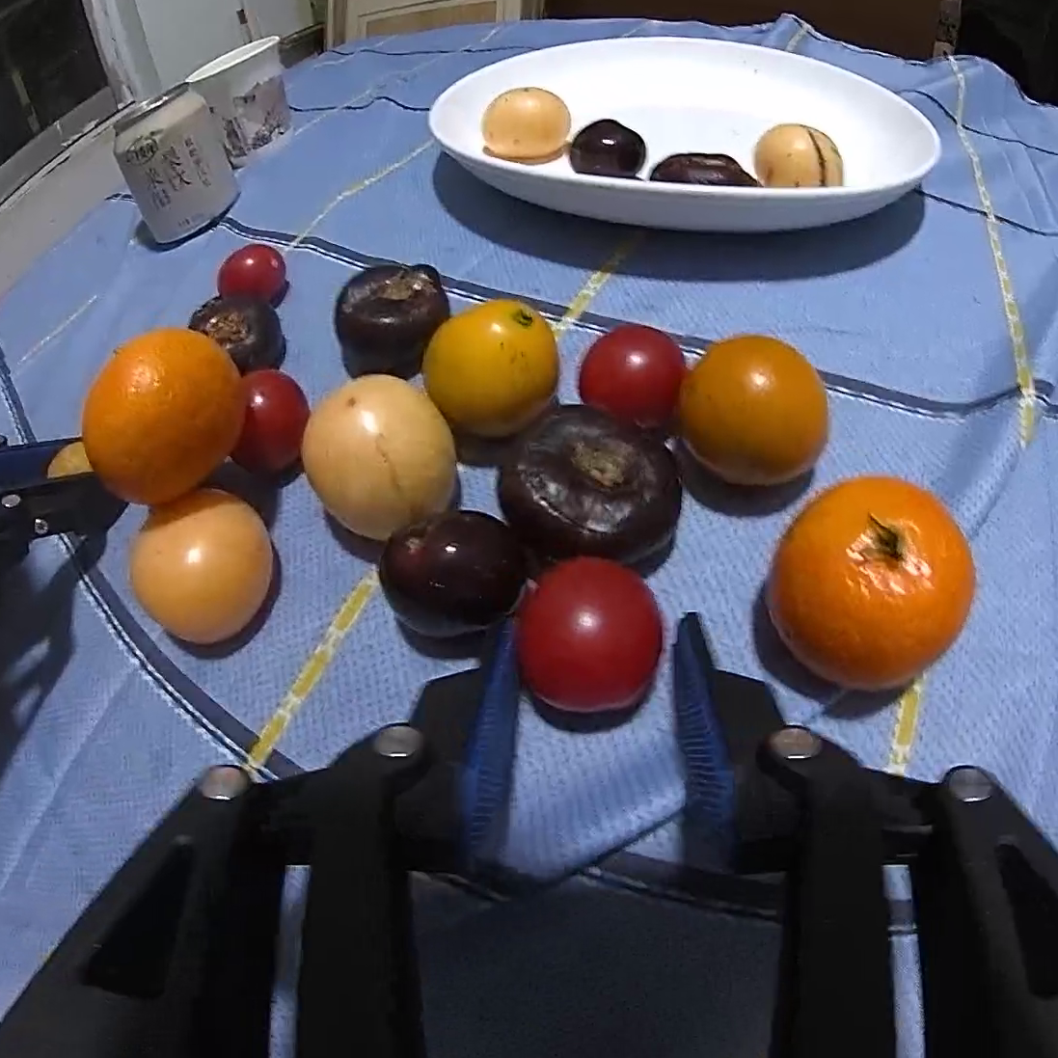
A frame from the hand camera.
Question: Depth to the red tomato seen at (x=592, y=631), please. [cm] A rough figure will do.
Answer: 11

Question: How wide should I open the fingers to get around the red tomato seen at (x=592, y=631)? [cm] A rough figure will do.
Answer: 3

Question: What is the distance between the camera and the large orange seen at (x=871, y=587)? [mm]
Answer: 99

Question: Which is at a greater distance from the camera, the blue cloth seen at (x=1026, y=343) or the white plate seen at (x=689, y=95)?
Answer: white plate

